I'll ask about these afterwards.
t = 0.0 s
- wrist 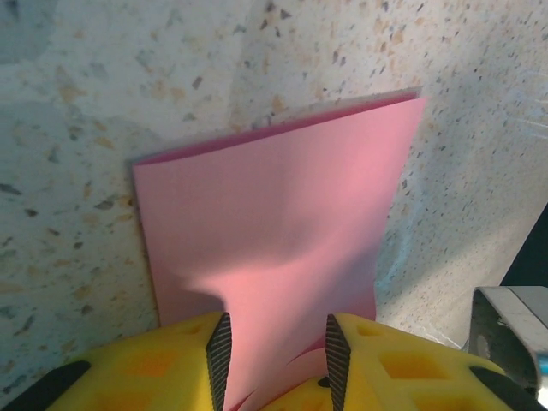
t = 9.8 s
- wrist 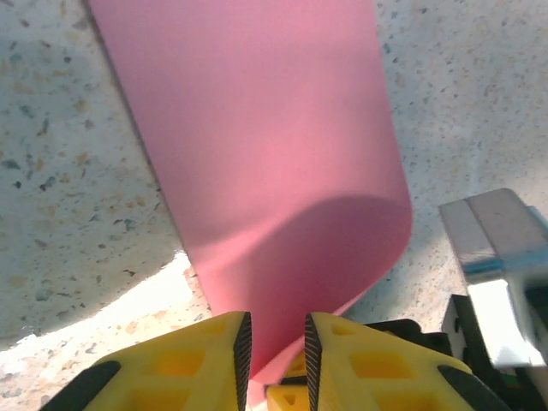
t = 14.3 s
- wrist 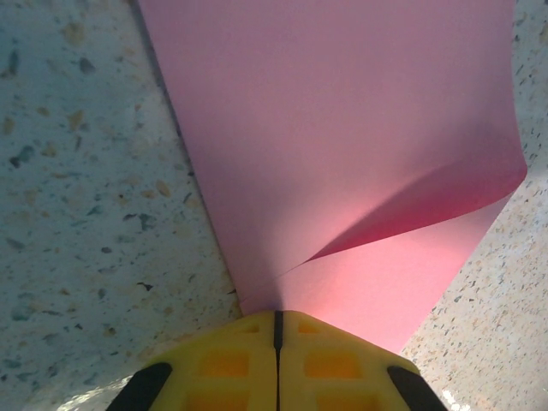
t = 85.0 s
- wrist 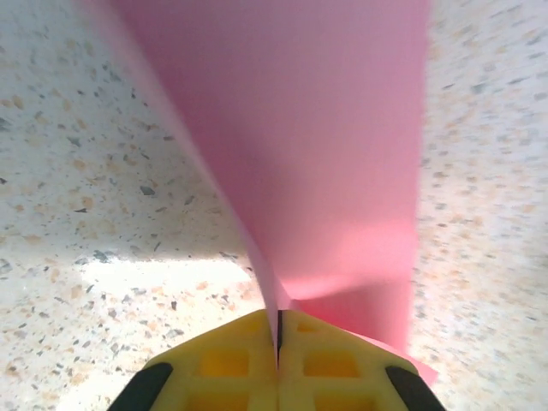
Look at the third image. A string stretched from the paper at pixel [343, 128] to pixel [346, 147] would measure 0.5 cm.
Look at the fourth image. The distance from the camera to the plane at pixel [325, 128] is 10.8 cm.
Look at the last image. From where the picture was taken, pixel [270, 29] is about 9.5 cm away.
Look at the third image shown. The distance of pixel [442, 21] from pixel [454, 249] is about 8.0 cm.
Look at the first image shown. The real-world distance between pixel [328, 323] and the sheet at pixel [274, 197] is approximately 3.6 cm.
